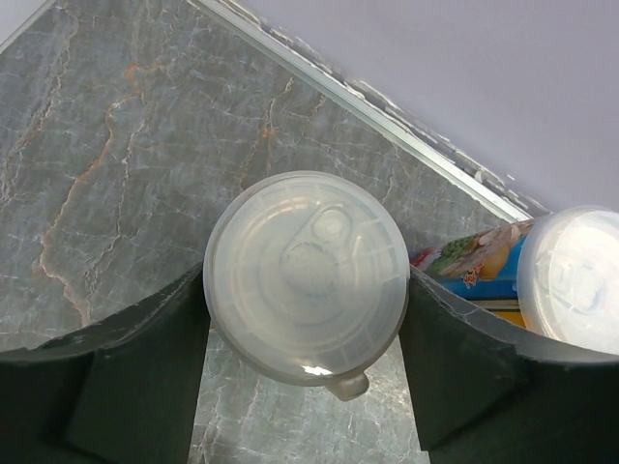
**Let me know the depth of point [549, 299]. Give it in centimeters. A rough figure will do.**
14 centimetres

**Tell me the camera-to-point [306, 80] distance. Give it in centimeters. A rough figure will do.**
29 centimetres

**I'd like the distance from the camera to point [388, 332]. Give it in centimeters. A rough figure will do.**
12 centimetres

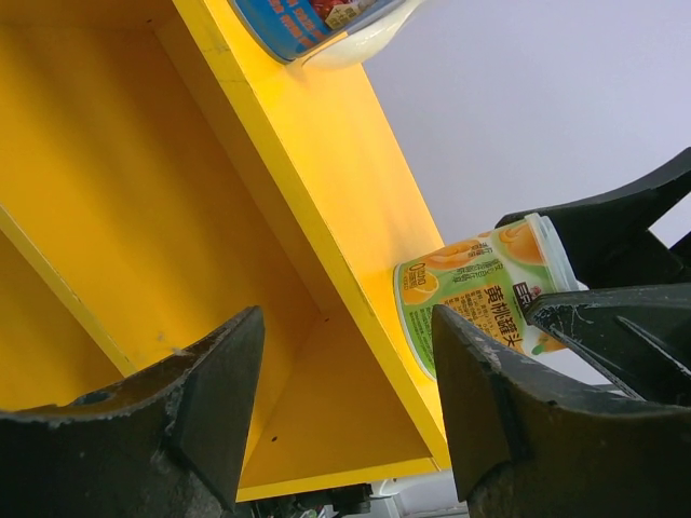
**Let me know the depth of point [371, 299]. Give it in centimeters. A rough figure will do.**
20 centimetres

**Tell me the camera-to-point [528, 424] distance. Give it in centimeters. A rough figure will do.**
7 centimetres

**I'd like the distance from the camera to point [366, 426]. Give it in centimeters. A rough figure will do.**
29 centimetres

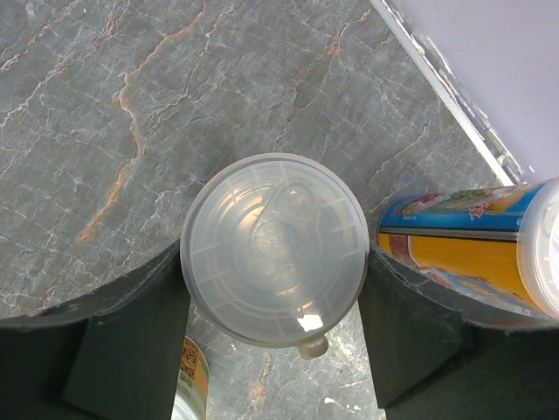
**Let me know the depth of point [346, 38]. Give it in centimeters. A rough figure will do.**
27 centimetres

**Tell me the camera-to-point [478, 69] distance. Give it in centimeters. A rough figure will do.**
32 centimetres

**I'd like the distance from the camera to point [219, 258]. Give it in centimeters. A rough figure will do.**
12 centimetres

